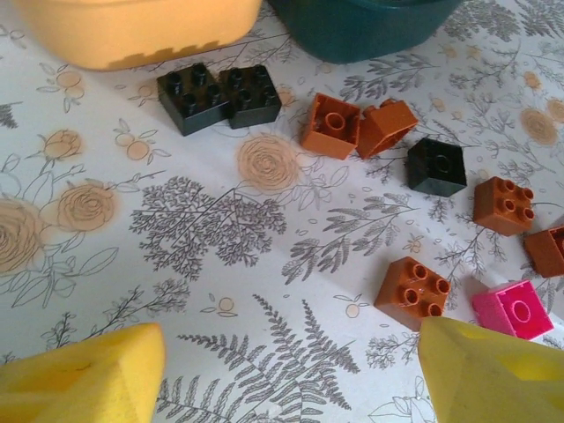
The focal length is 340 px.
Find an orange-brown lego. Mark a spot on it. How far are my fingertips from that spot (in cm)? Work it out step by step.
Where the fingertips would meet: pixel (291, 337), depth: about 9.4 cm
Orange-brown lego: pixel (414, 293), depth: about 18.9 cm
Ahead = object depth - fingertip depth = 18.9 - 9.4 = 9.5 cm
Right of the fingertips: about 7.0 cm
Down from the fingertips: about 1.0 cm
Straight-line distance = sqrt(ahead^2 + right^2 + down^2) = sqrt(9.5^2 + 7.0^2 + 1.0^2) = 11.8 cm
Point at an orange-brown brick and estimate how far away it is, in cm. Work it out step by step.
Position in the image: (543, 246)
Opposite edges: (544, 231), (544, 277)
Size in the image = 277 - 231 = 46 px
True size: about 3.3 cm
Distance = focal length * true size / size in the image = 340 * 3.3 / 46 = 24.4 cm
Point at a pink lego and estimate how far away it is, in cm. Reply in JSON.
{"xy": [509, 308], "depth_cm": 20.5}
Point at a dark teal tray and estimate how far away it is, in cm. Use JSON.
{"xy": [339, 31], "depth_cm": 22.7}
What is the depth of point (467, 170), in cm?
26.5
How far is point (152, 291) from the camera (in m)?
0.17
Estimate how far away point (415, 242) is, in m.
0.23
